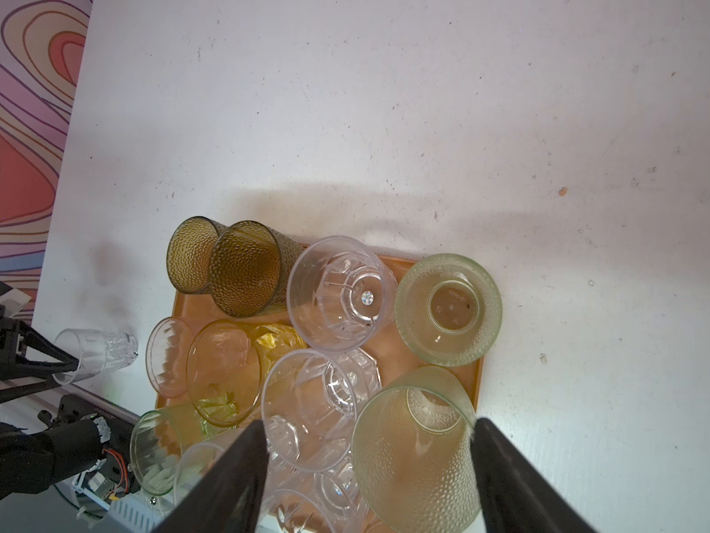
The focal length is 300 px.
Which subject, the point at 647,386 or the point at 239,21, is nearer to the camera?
the point at 647,386

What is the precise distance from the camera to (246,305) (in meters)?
0.27

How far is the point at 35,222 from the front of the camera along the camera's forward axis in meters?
0.59

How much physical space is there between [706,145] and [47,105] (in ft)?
3.10

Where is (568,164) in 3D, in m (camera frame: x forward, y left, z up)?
(0.255, -0.188, 0.084)

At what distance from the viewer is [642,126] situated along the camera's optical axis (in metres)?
0.24

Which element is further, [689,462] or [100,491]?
[100,491]

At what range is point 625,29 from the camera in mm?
247

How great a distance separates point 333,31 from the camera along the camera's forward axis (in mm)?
361

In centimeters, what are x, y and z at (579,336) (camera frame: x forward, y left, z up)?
(24.0, -18.6, -5.5)

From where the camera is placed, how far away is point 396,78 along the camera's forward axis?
12.77 inches

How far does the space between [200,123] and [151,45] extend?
0.631 ft

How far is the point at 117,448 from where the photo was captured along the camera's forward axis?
16.51 inches

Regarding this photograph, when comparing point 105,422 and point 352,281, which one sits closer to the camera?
point 352,281

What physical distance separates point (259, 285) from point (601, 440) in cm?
32.1

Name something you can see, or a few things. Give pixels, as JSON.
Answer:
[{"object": "frosted green glass", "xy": [449, 309]}]

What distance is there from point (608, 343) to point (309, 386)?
0.26 meters

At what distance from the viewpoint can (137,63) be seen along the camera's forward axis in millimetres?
504
